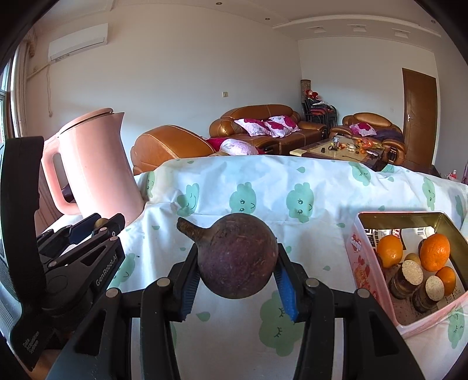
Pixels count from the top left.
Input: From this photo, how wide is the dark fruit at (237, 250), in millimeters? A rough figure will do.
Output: 42
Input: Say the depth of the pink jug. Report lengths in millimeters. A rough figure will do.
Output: 203
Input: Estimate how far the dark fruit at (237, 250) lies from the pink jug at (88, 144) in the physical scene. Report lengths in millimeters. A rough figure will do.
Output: 287
